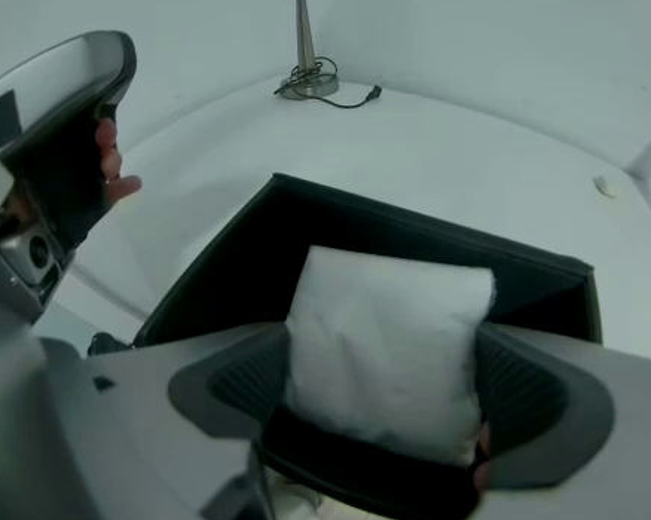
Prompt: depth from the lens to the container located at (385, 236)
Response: 5.0 inches.

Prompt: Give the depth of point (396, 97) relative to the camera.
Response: 16.1 inches.

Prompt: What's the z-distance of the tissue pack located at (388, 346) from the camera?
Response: 3.1 inches.

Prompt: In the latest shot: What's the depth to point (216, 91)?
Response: 21.8 inches.

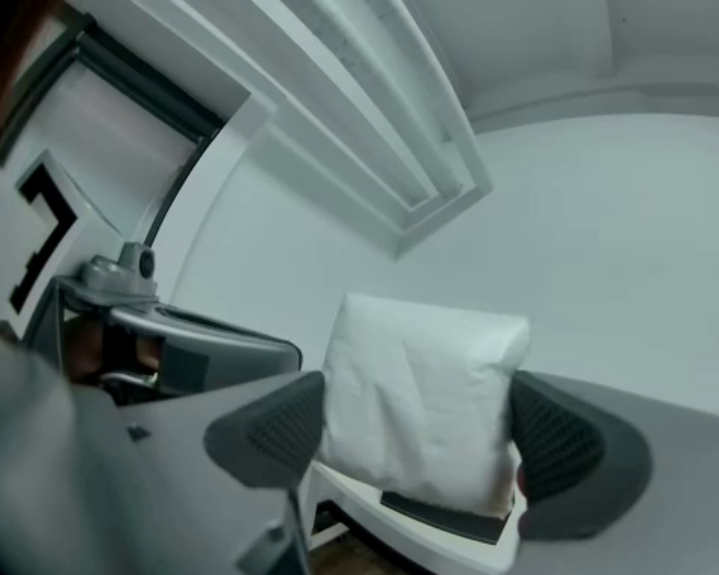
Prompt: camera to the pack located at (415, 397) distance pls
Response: 3.0 inches.

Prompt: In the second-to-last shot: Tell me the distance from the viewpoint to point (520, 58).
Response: 8.3 inches.

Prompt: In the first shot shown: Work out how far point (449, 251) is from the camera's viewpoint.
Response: 4.3 inches.

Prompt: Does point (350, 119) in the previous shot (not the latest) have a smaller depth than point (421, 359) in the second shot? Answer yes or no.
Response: No.

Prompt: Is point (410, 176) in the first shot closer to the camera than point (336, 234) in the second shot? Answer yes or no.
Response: Yes.

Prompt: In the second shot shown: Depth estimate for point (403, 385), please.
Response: 3.2 inches.

